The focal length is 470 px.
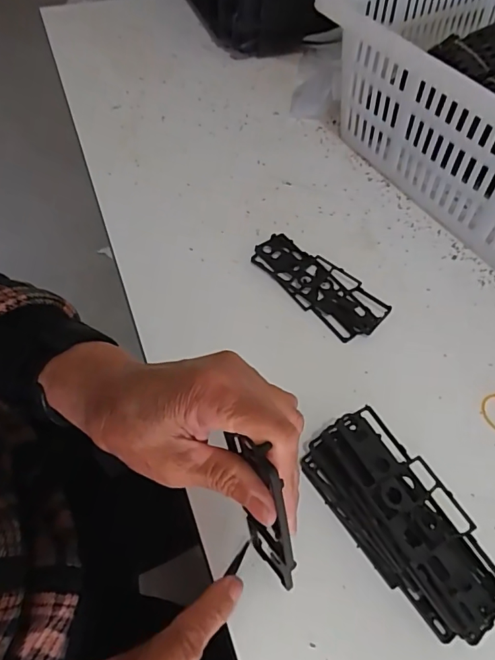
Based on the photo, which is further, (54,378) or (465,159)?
(465,159)

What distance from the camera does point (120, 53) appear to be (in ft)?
2.031

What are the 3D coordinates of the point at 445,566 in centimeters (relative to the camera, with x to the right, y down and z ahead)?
(10.6, 12.6, 26.1)

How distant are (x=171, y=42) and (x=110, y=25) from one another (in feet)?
0.359

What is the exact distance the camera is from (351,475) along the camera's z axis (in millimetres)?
286

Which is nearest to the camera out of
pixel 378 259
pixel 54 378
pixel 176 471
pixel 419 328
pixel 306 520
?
pixel 176 471

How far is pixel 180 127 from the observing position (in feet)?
1.742

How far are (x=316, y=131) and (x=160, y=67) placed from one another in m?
0.234

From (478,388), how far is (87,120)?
1.579 feet

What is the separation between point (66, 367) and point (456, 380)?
285 mm

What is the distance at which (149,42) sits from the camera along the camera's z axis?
0.642 m

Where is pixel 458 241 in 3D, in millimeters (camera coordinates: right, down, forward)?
(201, -85, 451)

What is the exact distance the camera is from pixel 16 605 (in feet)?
0.839

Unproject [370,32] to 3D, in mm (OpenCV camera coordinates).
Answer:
(107, -260, 403)

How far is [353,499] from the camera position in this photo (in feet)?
0.938

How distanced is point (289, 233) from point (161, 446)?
275 mm

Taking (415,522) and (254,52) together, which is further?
(254,52)

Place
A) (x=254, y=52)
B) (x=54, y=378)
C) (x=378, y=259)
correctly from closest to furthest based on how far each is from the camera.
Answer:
(x=54, y=378)
(x=378, y=259)
(x=254, y=52)

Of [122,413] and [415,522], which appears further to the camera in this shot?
[415,522]

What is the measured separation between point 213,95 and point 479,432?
1.550 feet

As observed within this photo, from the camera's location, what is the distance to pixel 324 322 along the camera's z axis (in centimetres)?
39.0

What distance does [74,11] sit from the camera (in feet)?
2.215

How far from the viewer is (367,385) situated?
36.0 cm
